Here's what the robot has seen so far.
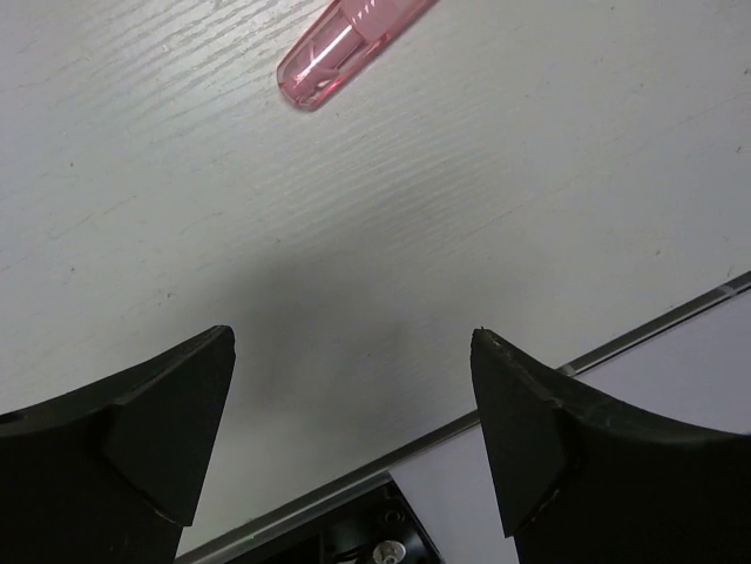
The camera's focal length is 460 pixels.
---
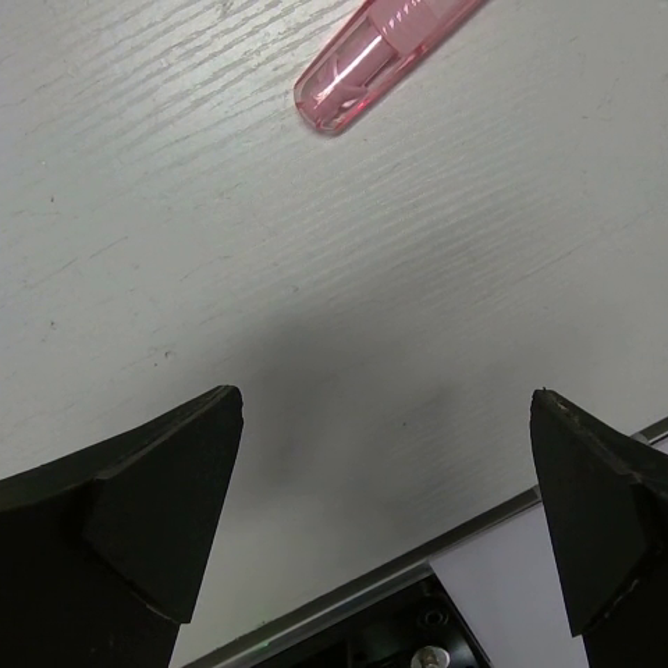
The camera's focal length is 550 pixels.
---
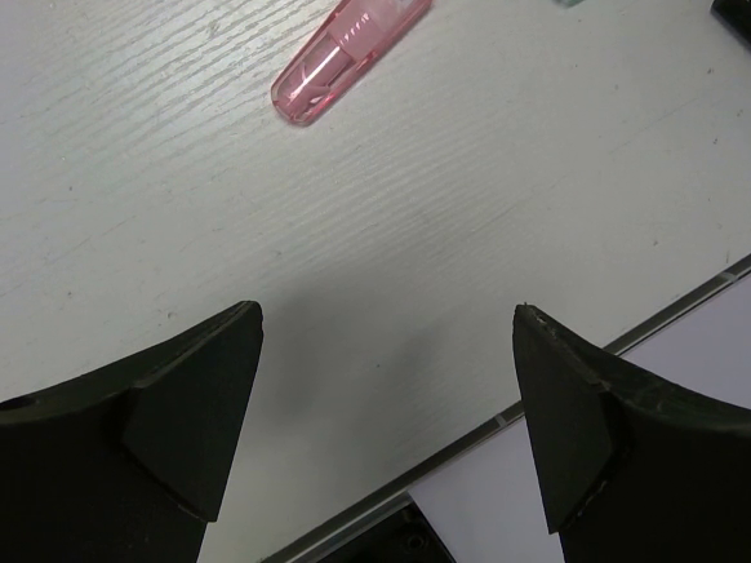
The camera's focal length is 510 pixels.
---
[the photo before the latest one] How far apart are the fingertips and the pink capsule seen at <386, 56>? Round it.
Roughly 12 centimetres.

